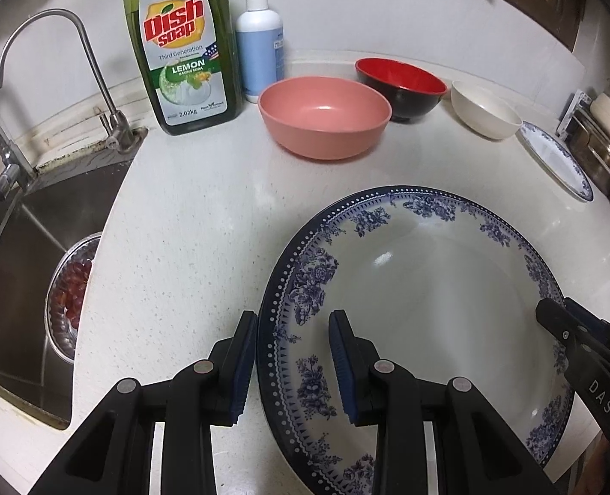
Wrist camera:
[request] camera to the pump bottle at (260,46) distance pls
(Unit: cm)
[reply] 23.9 cm
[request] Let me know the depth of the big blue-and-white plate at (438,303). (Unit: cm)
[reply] 16.0 cm
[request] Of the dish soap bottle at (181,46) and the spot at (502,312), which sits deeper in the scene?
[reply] the dish soap bottle at (181,46)
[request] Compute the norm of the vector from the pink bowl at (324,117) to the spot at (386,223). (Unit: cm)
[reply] 16.4 cm
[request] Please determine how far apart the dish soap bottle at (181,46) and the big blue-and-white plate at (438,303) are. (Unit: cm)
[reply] 32.0 cm
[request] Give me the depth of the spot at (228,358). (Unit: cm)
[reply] 8.3 cm
